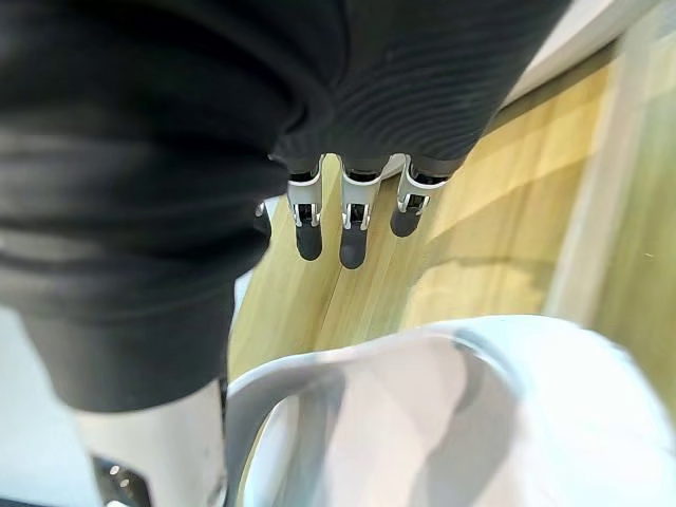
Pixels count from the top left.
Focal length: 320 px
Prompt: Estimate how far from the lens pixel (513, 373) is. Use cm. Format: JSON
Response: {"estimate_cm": 10.3}

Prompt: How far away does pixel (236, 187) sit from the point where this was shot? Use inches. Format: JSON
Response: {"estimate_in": 1.9}

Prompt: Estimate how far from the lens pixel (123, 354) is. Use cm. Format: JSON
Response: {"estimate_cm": 4.9}

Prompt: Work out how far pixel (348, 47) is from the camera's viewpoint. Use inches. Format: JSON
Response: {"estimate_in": 1.7}

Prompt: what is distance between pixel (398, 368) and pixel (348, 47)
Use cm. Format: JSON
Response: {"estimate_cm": 11.9}

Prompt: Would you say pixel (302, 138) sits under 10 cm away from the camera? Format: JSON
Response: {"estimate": true}

